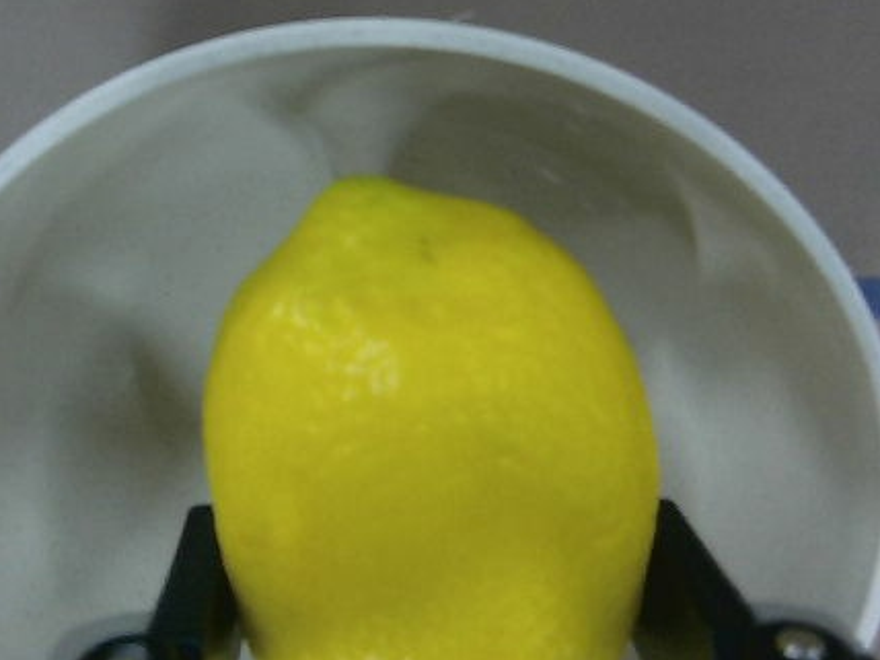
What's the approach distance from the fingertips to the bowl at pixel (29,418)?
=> 1.3 centimeters
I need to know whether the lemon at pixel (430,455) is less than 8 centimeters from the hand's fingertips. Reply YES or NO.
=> YES
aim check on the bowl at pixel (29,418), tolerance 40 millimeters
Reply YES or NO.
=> NO
